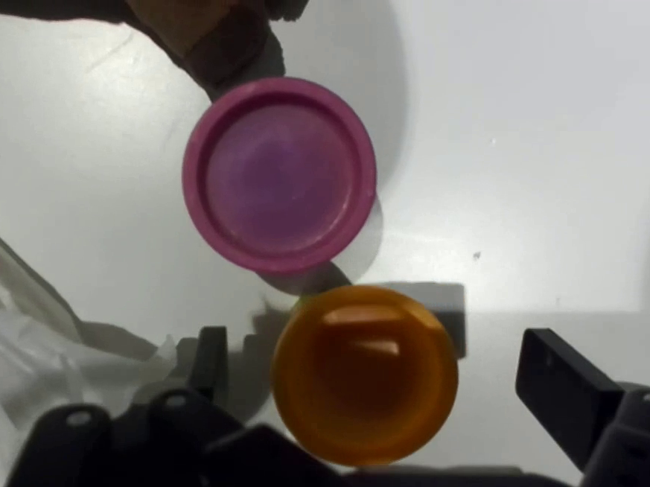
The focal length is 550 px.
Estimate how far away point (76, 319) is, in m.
0.201
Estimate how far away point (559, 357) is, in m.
0.138
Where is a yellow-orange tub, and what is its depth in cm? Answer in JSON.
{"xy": [365, 424], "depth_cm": 15.4}
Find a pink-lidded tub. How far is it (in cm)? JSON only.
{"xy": [281, 175], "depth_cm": 14.5}
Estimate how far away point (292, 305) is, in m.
0.202
